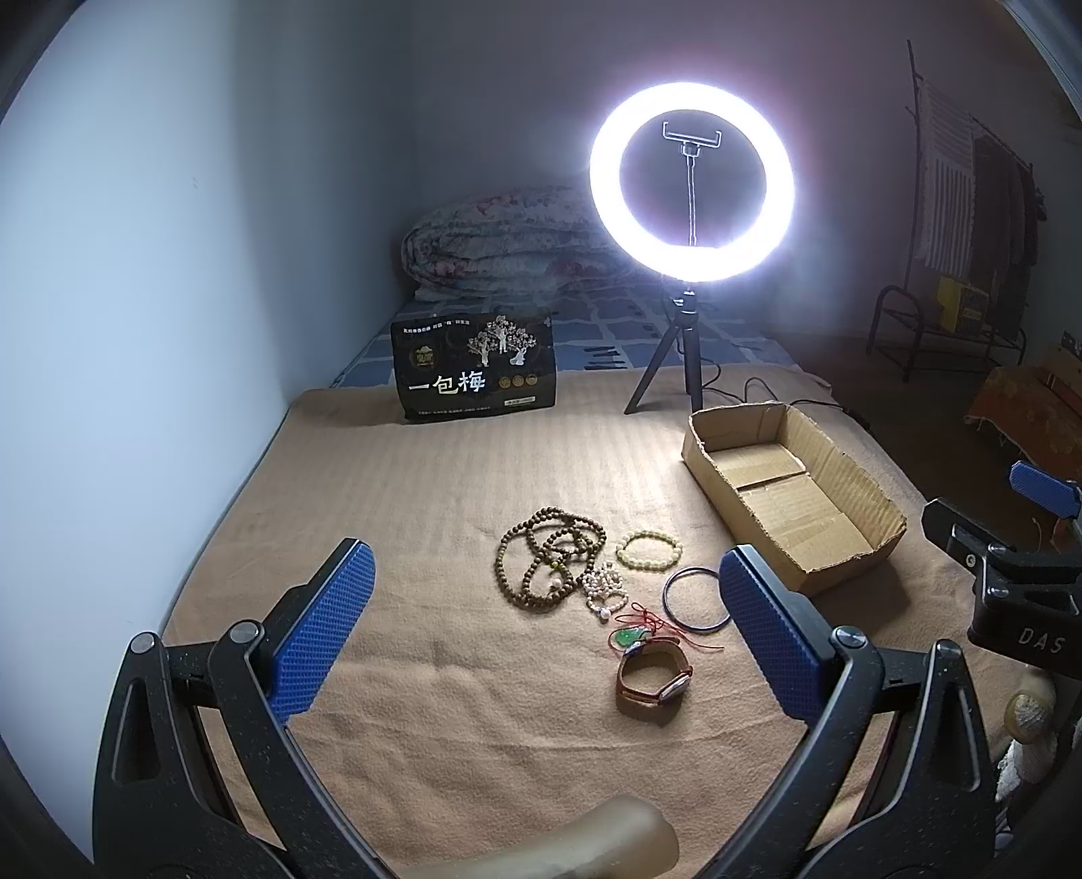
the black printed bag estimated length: 23.6cm
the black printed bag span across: 14.9cm
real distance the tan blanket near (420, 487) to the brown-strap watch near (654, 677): 33.9cm
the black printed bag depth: 59.3cm
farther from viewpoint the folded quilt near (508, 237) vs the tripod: The folded quilt
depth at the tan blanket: 48.6cm
